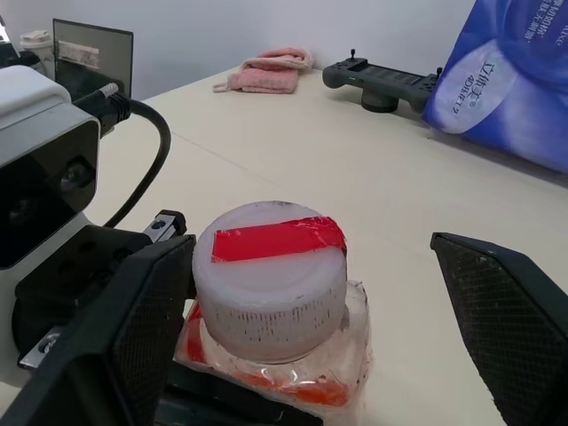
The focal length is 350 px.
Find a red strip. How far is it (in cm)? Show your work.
Pixel: (308, 234)
Edges: (213, 244), (341, 232)
Span in the image = √((341 - 213)² + (244 - 232)²) = 129 px
True span ≈ 3.6 cm
Distance from the camera = focal length · true span / span in the image = 350 · 3.6 / 129 = 9.8 cm
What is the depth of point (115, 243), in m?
0.133
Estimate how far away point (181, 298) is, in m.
0.083
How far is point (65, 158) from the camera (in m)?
0.104
